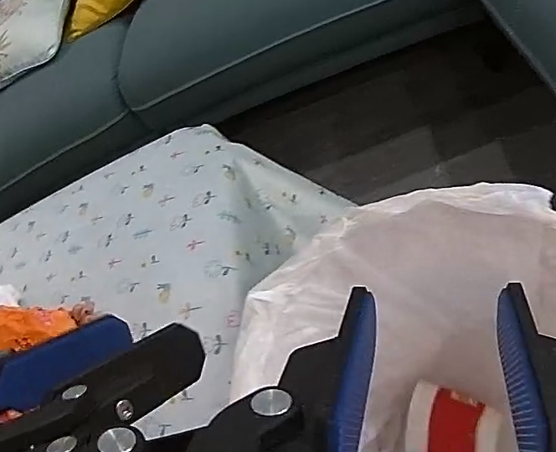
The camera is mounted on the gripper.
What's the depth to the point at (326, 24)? ~33.4 inches.
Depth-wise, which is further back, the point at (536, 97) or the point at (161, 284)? The point at (536, 97).
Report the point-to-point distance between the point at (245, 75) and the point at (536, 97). ~23.2 inches.
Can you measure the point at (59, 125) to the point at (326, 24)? ~21.9 inches.
